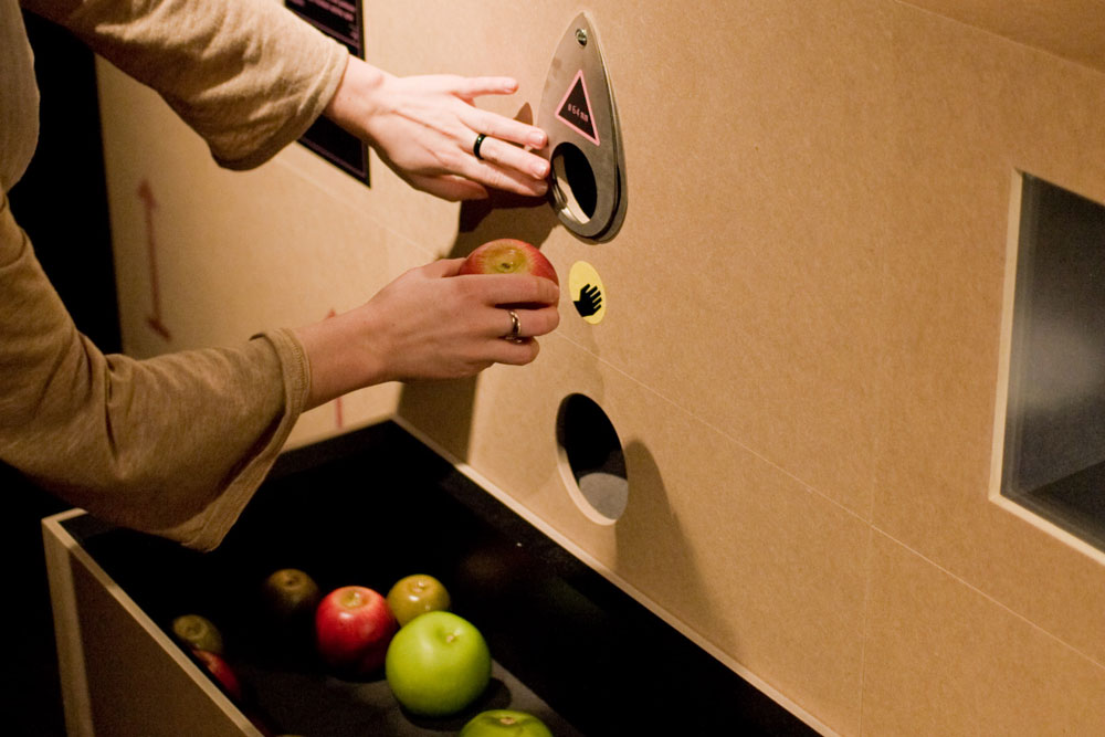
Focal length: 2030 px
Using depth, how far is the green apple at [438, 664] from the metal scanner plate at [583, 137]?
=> My estimate is 0.4 m.
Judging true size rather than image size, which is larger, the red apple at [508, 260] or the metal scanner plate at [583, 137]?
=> The metal scanner plate.
